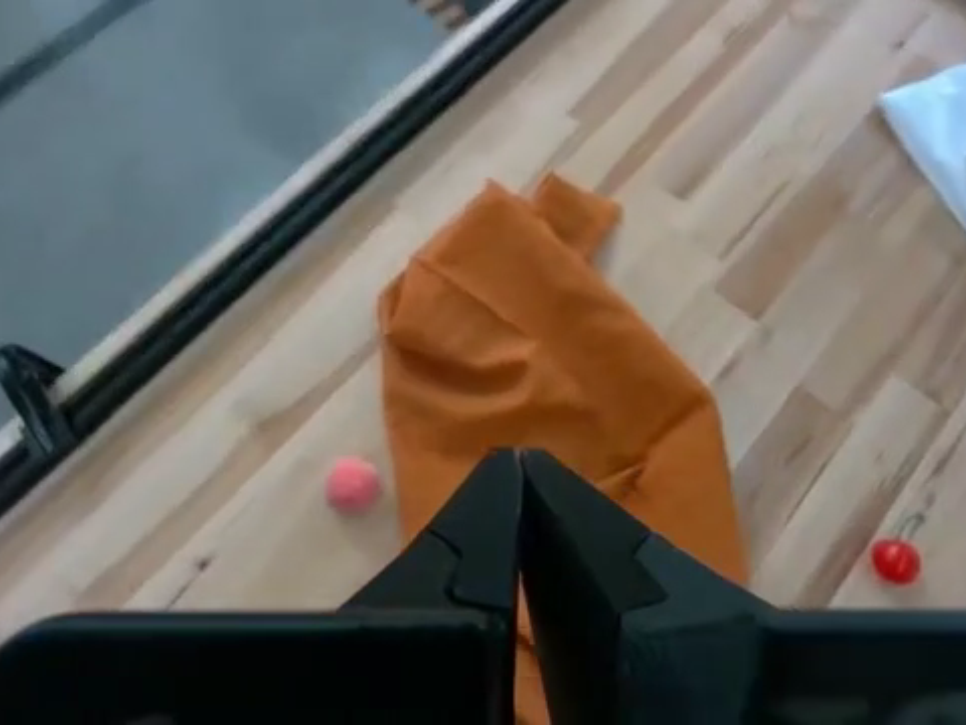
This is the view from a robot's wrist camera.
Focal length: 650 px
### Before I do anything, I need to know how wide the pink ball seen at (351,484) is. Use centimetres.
3.4 centimetres

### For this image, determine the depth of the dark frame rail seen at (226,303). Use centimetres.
44.9 centimetres

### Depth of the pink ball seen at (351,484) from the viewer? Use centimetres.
39.4 centimetres

